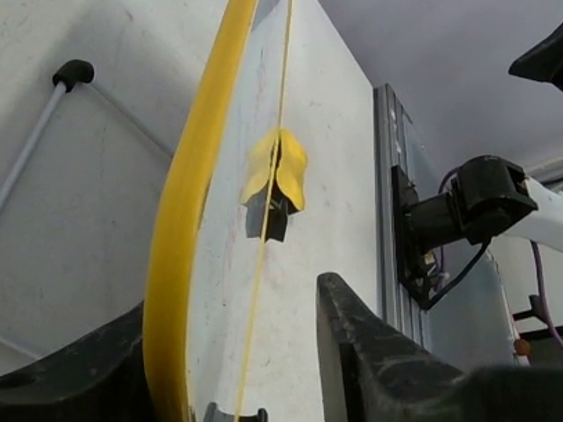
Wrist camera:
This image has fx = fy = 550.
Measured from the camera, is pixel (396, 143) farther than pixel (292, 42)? Yes
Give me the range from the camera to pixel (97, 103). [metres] 0.297 m
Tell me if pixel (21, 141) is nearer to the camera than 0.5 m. Yes
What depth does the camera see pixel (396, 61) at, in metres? 0.843 m
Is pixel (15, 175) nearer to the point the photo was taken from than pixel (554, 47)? Yes
